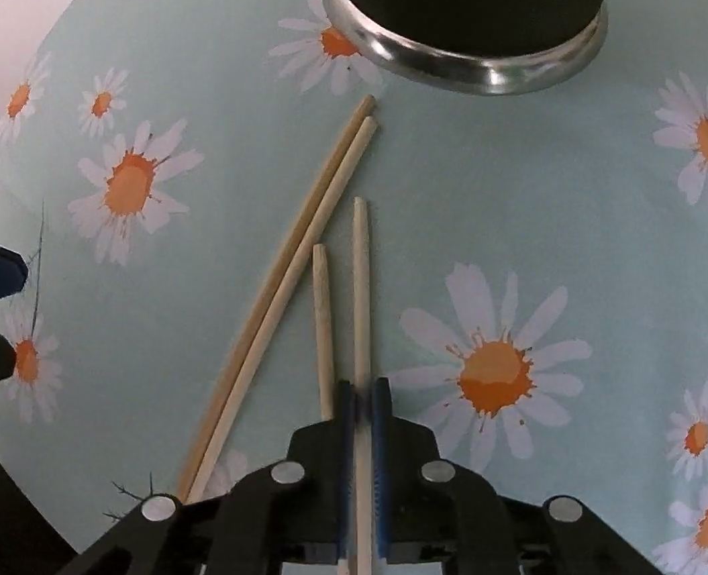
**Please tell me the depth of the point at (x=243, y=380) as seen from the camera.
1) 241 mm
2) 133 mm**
2) 133 mm

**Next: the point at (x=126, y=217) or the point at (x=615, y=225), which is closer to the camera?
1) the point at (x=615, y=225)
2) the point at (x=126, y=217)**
1) the point at (x=615, y=225)

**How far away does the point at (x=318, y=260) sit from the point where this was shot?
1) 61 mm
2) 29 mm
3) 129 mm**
3) 129 mm

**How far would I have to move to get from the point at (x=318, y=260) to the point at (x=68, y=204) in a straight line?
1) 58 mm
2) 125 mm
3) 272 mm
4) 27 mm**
2) 125 mm

